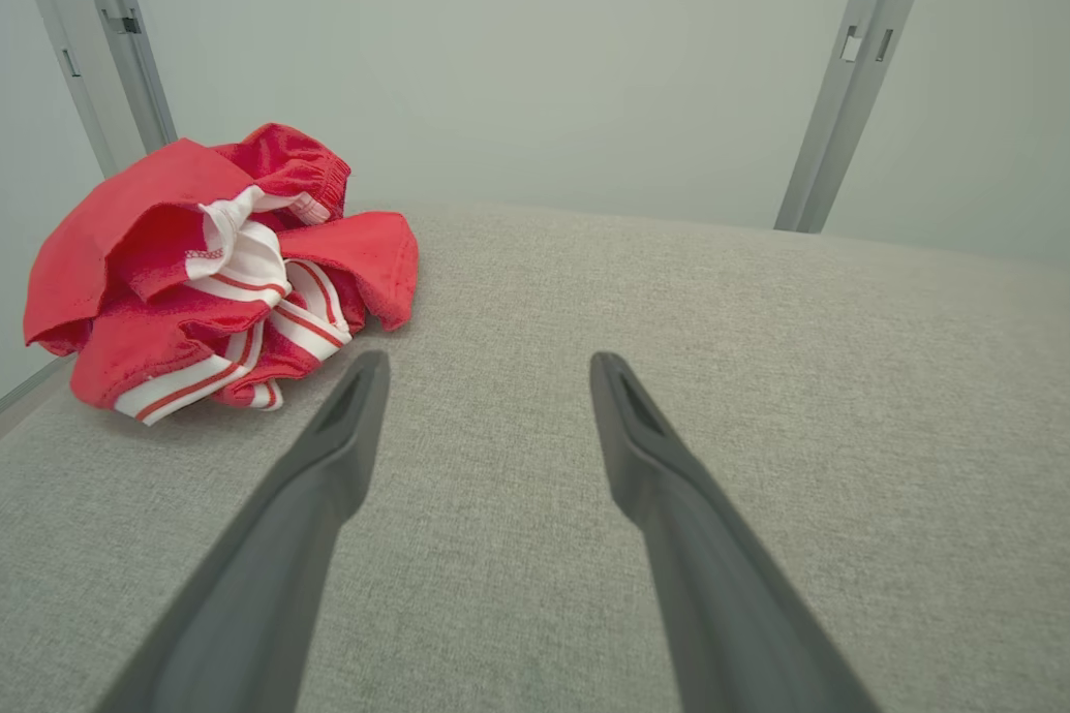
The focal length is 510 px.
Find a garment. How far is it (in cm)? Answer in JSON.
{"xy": [209, 282], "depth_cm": 23.4}
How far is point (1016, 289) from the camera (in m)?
0.333
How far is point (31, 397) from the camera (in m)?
0.701
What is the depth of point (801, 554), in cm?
18.5
